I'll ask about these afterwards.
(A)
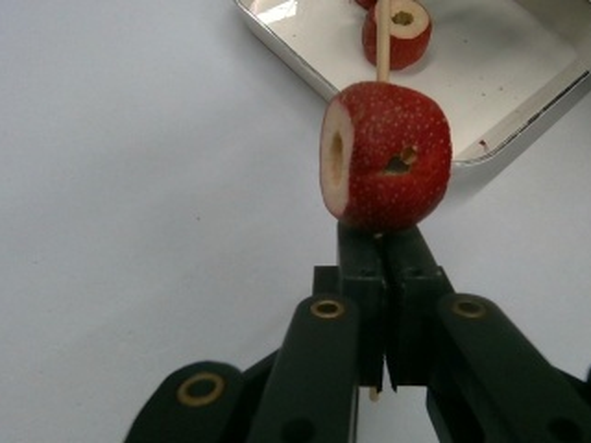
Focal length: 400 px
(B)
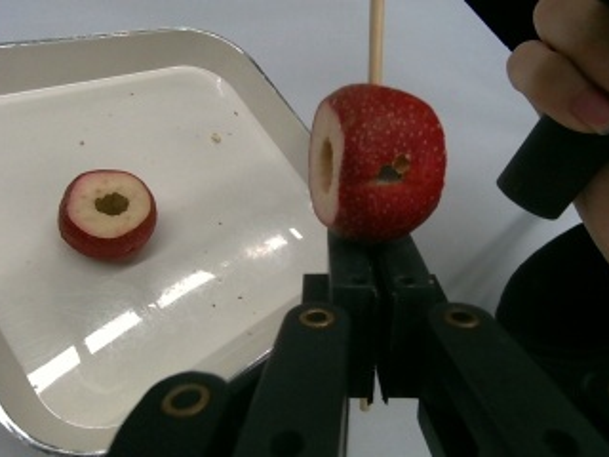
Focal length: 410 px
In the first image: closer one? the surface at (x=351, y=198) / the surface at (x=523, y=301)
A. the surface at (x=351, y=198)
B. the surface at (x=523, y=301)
A
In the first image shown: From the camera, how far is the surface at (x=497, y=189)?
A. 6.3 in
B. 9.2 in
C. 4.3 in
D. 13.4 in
A
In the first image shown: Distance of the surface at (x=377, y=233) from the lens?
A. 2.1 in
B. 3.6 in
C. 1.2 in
B
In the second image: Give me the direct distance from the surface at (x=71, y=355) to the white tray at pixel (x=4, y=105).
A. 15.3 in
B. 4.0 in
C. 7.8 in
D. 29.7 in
B
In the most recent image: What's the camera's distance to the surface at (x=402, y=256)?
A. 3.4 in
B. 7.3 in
A
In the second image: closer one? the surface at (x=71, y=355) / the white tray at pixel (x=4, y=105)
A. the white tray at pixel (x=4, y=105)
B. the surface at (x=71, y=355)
B
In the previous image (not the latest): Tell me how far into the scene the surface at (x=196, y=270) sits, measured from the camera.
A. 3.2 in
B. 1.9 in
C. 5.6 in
C
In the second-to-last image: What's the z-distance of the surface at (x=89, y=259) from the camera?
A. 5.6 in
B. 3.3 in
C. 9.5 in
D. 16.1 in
A
